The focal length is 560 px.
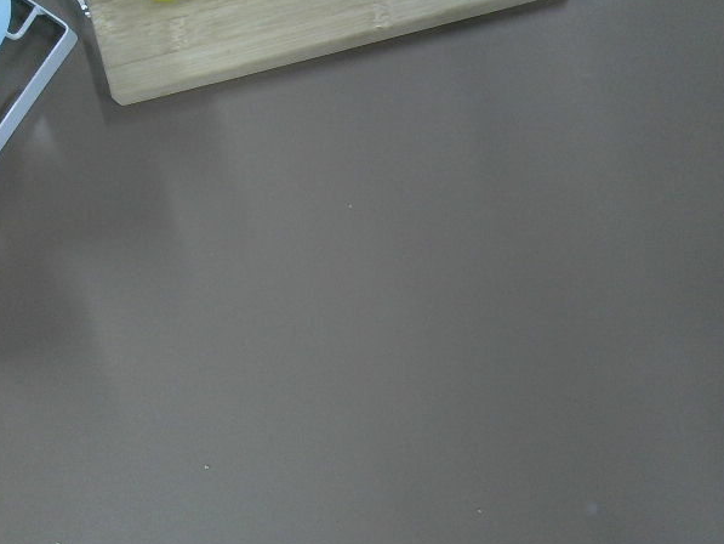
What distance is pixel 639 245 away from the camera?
400 millimetres

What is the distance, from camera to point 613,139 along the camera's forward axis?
0.40 m

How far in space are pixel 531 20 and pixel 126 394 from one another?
0.38 meters

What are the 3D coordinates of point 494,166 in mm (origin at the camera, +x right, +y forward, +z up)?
(92, 396, 73)

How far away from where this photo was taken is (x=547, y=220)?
0.40 m

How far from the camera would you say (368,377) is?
38.4 centimetres

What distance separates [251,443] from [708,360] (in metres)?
0.32

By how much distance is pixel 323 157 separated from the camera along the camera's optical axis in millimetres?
389

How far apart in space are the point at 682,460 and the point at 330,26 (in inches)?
15.15

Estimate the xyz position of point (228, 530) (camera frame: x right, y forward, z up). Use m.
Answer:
(-0.089, 0.373, -0.172)

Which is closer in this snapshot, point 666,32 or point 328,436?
point 328,436

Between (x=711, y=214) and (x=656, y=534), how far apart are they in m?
0.23

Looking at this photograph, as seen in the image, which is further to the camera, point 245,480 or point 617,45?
point 617,45

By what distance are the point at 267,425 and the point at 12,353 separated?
6.89 inches

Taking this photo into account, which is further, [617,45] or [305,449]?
[617,45]

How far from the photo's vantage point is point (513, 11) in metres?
0.40

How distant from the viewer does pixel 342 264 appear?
0.39 meters

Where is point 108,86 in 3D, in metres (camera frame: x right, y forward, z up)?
(-0.172, 0.381, 0.125)

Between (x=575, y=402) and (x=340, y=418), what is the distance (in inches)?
6.44

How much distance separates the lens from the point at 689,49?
40.9 cm

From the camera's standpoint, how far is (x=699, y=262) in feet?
1.32
